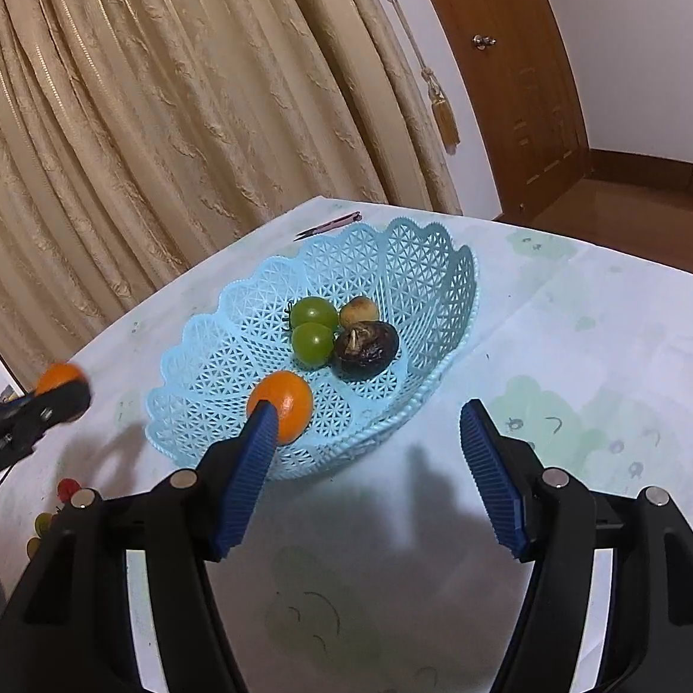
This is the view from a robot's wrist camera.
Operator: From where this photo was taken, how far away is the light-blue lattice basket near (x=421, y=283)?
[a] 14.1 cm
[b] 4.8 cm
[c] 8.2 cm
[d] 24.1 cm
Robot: d
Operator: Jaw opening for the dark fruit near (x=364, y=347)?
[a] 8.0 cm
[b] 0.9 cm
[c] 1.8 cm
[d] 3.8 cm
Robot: d
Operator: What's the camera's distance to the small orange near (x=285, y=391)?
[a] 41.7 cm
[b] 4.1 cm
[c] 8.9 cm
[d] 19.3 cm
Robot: d
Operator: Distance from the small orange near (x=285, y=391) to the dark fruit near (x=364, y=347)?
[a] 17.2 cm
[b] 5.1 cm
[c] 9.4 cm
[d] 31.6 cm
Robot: b
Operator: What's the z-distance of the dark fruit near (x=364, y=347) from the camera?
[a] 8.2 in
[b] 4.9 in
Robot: a
